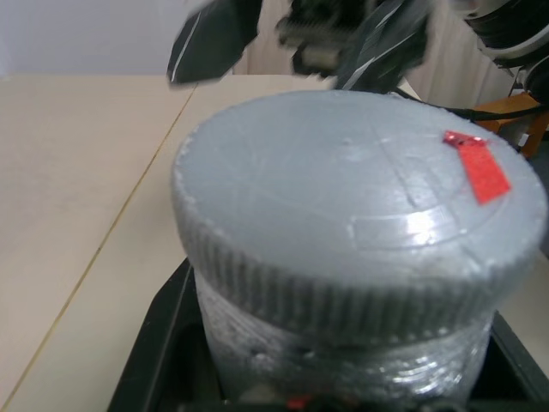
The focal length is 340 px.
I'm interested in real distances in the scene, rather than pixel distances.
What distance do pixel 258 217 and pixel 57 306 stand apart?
0.840 feet

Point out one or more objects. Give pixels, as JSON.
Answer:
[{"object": "lid", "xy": [360, 223]}]

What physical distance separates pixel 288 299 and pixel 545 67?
0.312 meters

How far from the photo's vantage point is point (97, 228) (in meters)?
0.308

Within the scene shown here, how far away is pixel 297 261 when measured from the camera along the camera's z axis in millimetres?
50

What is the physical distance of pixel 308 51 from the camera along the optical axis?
15.9 cm

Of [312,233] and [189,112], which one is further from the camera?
[189,112]

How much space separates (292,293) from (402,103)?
46 mm

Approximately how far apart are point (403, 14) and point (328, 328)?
94 millimetres

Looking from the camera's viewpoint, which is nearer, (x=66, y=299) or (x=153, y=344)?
(x=153, y=344)

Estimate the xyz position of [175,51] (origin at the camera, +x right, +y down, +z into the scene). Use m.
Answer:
(-0.033, -0.053, 0.114)

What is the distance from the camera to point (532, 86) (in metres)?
0.273

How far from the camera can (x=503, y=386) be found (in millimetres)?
61

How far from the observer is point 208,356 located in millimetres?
64

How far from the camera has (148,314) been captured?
0.064m

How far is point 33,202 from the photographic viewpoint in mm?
341

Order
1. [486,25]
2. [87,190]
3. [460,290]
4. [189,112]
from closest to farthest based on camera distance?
[460,290] → [486,25] → [87,190] → [189,112]

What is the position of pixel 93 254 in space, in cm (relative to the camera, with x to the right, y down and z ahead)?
(-15.3, 4.0, 28.3)
